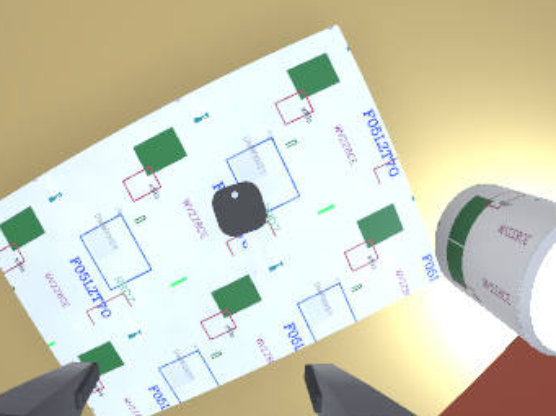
Which is the closer of the two, the can @ (533, 265) or the key @ (242, 217)?
the can
What's the distance to the point at (22, 374) from the camera position (centimeters)? No need to be exact. Spell it out.
thirty centimetres
Give me the depth of the book @ (165, 256). [centimeters] No need to be exact. Spell it out.
twenty-seven centimetres
Tell me how far into the scene the point at (538, 144) sits, measured from the camera. [centimeters] No need to be exact. Spell it out.
thirty-two centimetres
Which one is more in the foreground, the point at (485, 101) or the point at (476, 397)?
the point at (485, 101)
Is it the point at (214, 232) or the point at (511, 411) that's farther from the camera?
the point at (511, 411)
Please tell me the depth of the point at (142, 266) as seen from the camera. [centimeters] No need to be exact. Spell it out.
twenty-seven centimetres
